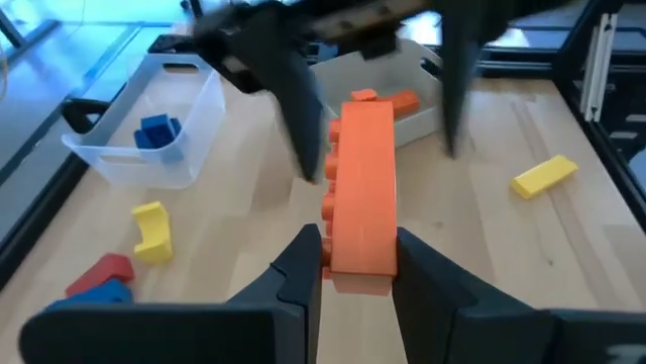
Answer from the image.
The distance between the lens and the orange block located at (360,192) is 0.107 m.
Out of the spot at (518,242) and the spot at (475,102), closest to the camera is the spot at (518,242).
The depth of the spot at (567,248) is 0.377 m.
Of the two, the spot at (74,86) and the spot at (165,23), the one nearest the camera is the spot at (74,86).
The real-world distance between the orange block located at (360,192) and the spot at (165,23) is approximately 2.982 m.
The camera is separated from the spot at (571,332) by 0.034 m.
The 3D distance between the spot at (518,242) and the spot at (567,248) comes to 0.056 m.
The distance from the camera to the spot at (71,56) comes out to 2.255 m.
